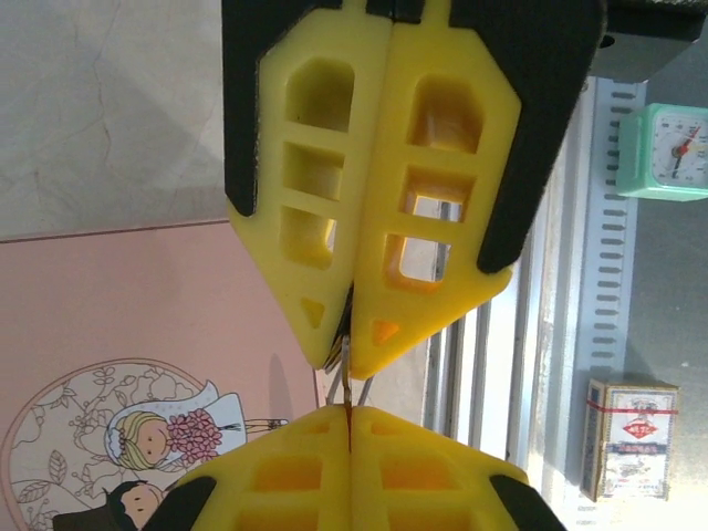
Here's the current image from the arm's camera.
Question: Please determine whether the spot at (398, 383) is closer to the camera than the spot at (280, 291). (yes/no)
Answer: no

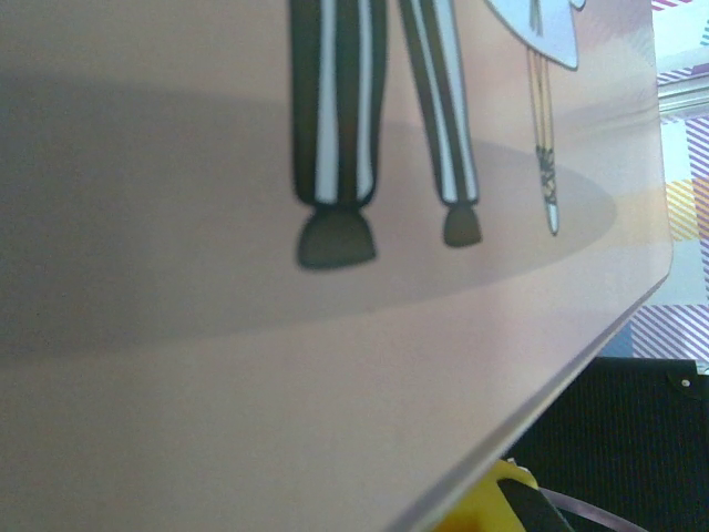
Question: Please determine whether the spot at (602, 476) is closer to the camera than the spot at (667, 42). (yes/no)
Answer: yes

